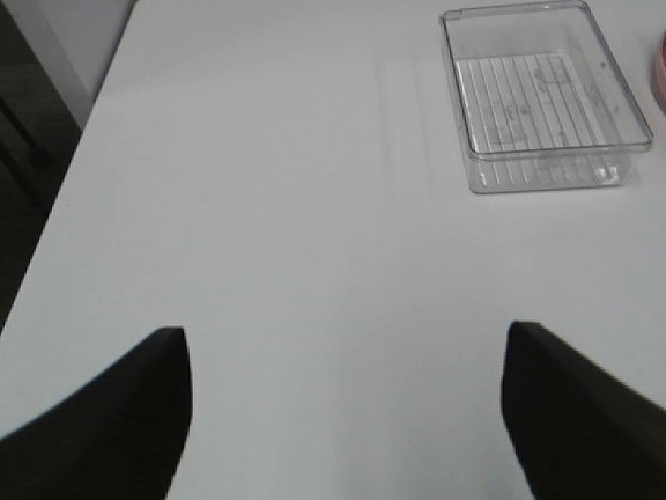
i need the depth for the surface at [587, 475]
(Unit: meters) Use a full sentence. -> Looking through the camera, the surface at [587, 475] is about 0.087 m away.
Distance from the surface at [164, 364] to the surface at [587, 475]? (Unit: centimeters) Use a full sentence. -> Between the surface at [587, 475] and the surface at [164, 364], the distance is 7.2 cm.
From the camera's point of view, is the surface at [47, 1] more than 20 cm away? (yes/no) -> yes
